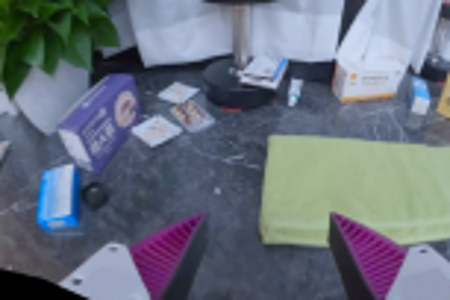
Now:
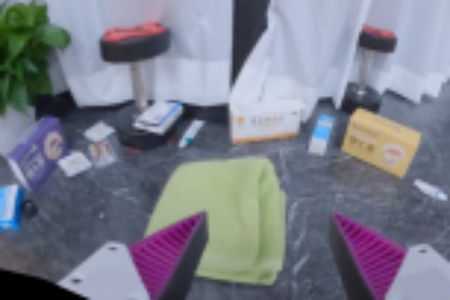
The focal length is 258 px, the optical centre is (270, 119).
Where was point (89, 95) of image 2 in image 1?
[164, 51]
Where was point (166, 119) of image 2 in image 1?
[277, 73]
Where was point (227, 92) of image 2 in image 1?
[335, 48]
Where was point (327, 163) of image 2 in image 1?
[430, 122]
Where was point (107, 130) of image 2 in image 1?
[188, 91]
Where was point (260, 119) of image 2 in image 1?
[369, 77]
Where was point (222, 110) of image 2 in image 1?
[323, 68]
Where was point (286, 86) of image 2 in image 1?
[386, 47]
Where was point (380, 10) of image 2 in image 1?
out of view
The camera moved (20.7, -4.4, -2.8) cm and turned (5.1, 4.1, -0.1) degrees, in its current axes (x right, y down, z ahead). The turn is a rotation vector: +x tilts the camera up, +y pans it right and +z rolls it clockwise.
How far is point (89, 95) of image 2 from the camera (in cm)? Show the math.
Match in image 1: (164, 51)
Lens distortion: too large to triangulate
Estimated depth ≈ 57.4 cm
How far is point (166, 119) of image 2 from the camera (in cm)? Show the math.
Match in image 1: (277, 73)
Lens distortion: too large to triangulate
Estimated depth ≈ 53.4 cm
